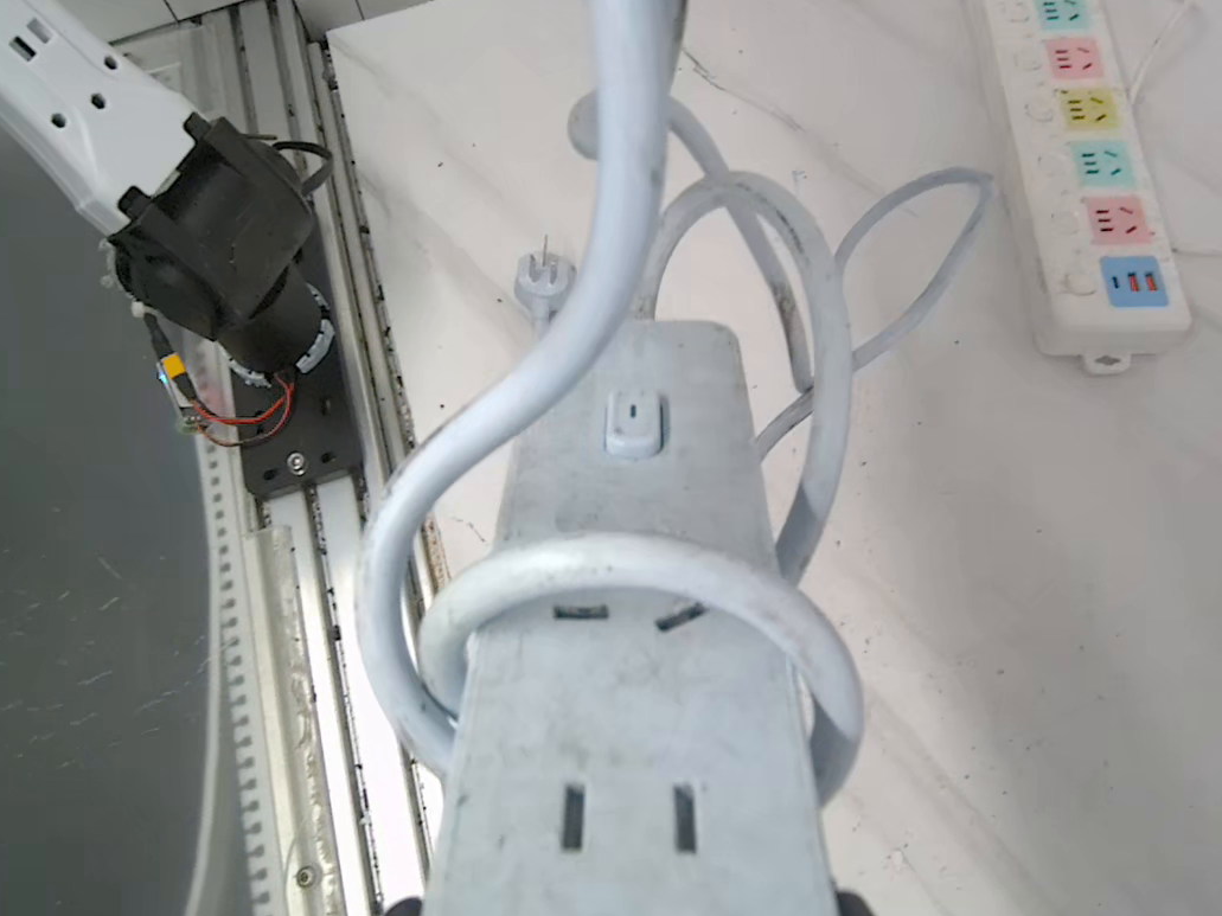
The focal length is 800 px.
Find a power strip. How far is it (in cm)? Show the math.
Pixel: (1075, 174)
Opposite edges: (1000, 174), (1140, 144)
Span in the image = sqrt((1140 - 1000)^2 + (174 - 144)^2) = 143 px
True span: about 8.7 cm
Distance from the camera = focal length * true span / span in the image = 800 * 8.7 / 143 = 48.7 cm
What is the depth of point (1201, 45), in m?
0.577
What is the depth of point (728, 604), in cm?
11.5
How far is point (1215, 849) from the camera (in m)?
0.394
